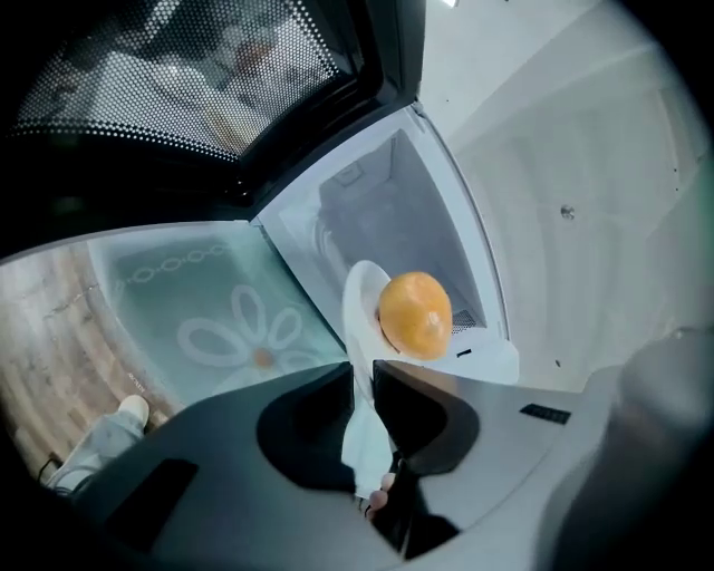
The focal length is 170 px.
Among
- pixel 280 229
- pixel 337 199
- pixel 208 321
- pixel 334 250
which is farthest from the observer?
pixel 337 199

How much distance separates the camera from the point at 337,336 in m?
0.271

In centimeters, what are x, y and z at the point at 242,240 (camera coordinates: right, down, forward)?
(-14.3, -5.4, 18.2)

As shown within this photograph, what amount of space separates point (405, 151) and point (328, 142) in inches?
3.71

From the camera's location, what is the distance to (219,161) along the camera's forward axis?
0.095 m

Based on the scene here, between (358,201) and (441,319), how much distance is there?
36.7 centimetres

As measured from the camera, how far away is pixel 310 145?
0.131m

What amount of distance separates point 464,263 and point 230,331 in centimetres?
26.0

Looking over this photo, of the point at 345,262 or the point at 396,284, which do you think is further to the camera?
the point at 345,262

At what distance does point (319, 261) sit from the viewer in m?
0.231

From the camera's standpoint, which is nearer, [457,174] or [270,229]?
[457,174]

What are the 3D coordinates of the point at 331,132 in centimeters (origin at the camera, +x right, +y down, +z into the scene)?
(-2.5, -14.2, 12.5)

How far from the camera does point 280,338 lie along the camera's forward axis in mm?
178

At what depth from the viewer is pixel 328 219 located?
1.061 feet

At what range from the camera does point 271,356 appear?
0.158 meters

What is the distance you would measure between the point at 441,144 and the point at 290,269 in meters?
0.245

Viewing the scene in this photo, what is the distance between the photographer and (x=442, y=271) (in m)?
0.404

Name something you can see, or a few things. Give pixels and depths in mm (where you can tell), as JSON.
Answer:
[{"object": "food", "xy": [415, 313], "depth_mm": 121}, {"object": "thin plate", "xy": [360, 307]}]
